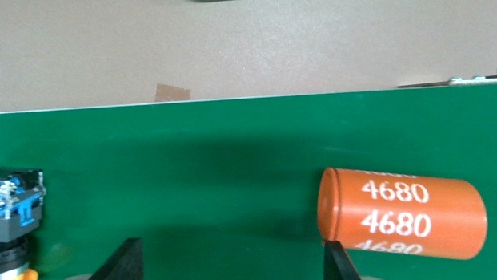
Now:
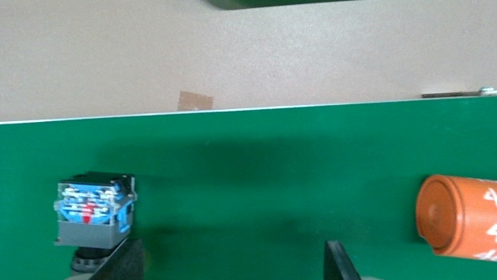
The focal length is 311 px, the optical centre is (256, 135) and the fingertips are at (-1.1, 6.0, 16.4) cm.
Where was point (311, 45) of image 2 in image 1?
[287, 37]
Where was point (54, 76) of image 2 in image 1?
[29, 69]
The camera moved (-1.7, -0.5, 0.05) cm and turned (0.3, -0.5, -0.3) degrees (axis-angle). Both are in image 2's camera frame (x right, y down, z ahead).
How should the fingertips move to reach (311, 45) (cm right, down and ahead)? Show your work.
Match in image 1: (287, 37)
Lens distortion: small
Corrected for the turn = (287, 37) rotated by (-0.3, 0.5, 0.3) degrees = (290, 39)
Shift in x = 290 - 311 = -21 px
Pixels from centre = 290 - 256 = 34 px
Depth = (focal length * move right - pixels from centre * move ahead) / shift = (311 * (-1.7) - 34 * 0.05) / (-21) = (-528.7 - 1.7) / (-21) = -530.4 / (-21) = 25.3 cm
Right of the camera = (x - centre x) * depth / focal length = (311 - 256) * 25.3 / 311 = 4.5 cm
Down from the camera = (y - centre y) * depth / focal length = (45 - 135) * 25.3 / 311 = -7.3 cm
Offset = (right, down, depth) - fingertips = (4.5, -7.3, 25.3) - (-1.1, 6.0, 16.4) = (5.6, -13.3, 8.9) cm
If I closed now, would that point be between the fingertips? no
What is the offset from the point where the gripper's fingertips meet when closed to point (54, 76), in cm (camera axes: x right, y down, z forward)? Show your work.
Match in image 1: (29, 69)
Lens distortion: small
Corrected for the turn = (29, 69) rotated by (-0.3, 0.5, 0.3) degrees = (34, 70)
Shift in x = 34 - 54 = -20 px
Pixels from centre = 34 - 256 = -222 px
Depth = (focal length * move right - pixels from centre * move ahead) / shift = (311 * (-1.7) - (-222) * 0.05) / (-20) = (-528.7 - (-11.1)) / (-20) = -517.6 / (-20) = 25.9 cm
Right of the camera ≈ -17.1 cm
Down from the camera ≈ -4.9 cm
Offset = (right, down, depth) - fingertips = (-17.1, -4.9, 25.9) - (-1.1, 6.0, 16.4) = (-16.0, -10.9, 9.5) cm
If I closed now, would that point be between the fingertips? no
